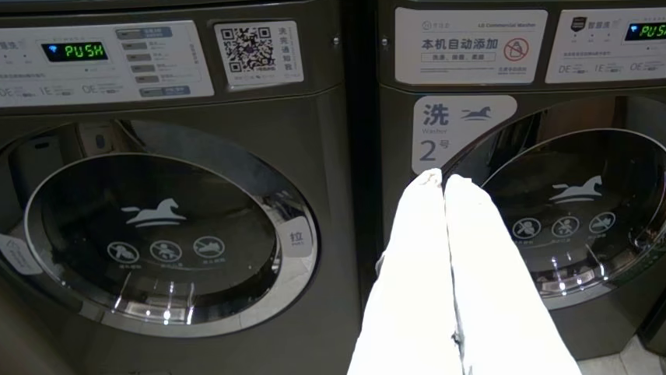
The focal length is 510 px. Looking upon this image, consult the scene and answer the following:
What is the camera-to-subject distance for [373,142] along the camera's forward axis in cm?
86.1

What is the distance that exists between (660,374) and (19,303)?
5.061 ft

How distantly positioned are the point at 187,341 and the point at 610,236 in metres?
0.923

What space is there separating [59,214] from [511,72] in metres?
0.763

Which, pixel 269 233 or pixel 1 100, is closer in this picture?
pixel 1 100

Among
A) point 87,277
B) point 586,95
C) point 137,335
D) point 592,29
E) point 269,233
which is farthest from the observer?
point 137,335

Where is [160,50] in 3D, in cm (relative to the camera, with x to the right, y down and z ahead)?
(-21.3, -17.1, 68.5)

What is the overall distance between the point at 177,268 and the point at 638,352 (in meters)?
1.204

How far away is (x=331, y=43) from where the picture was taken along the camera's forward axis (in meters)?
0.709

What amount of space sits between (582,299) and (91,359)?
1.123 m

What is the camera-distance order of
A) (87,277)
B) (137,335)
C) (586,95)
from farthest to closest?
(137,335), (87,277), (586,95)

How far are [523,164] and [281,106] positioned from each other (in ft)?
1.317

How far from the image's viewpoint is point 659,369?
48.84 inches

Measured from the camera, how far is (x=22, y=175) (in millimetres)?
840

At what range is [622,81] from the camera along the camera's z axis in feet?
2.301

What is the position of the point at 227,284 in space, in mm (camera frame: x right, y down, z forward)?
(-207, 194, 1039)

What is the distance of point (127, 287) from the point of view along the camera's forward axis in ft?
3.393

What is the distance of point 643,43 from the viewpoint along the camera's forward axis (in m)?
0.662

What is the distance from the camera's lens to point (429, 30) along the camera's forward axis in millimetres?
667

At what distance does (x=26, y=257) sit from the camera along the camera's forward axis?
3.162 feet

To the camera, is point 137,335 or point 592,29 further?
point 137,335

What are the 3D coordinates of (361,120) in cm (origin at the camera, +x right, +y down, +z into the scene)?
(4.8, -10.7, 83.4)

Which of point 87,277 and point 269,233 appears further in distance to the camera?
point 87,277
